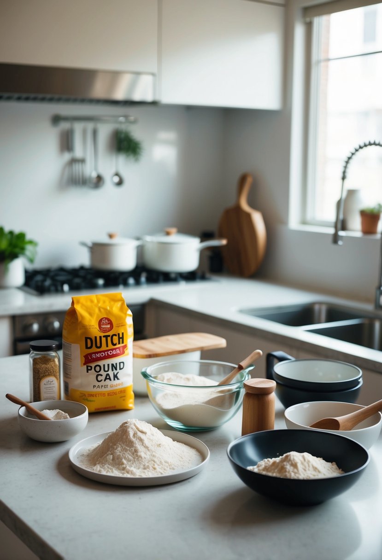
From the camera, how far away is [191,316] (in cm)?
246

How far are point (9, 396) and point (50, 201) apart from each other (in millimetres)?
1960

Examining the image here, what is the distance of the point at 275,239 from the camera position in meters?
3.12

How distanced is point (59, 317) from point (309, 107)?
4.98ft

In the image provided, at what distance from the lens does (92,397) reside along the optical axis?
1.29m

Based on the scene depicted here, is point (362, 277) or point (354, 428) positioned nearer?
point (354, 428)

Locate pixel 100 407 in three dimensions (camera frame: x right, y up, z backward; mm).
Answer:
(-188, -265, -1309)

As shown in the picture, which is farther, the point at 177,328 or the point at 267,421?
the point at 177,328

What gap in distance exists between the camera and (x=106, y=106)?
10.1ft

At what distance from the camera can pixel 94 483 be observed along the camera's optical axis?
3.31 feet

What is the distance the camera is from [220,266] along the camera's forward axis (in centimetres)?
328

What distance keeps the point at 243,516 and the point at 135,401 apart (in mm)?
543

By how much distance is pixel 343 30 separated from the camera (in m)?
2.77

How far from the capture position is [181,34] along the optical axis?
2.68 metres

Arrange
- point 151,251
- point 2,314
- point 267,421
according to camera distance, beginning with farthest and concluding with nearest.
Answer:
point 151,251
point 2,314
point 267,421

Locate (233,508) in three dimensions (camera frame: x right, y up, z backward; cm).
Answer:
(6, -34, -93)

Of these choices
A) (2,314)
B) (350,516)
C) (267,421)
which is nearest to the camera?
(350,516)

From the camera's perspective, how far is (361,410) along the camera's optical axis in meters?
1.12

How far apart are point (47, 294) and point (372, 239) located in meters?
1.34

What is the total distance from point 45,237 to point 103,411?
1.84m

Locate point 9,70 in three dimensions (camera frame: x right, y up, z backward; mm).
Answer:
(-680, 784, -2361)

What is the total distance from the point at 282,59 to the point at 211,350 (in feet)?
4.72

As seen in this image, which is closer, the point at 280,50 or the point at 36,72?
the point at 36,72
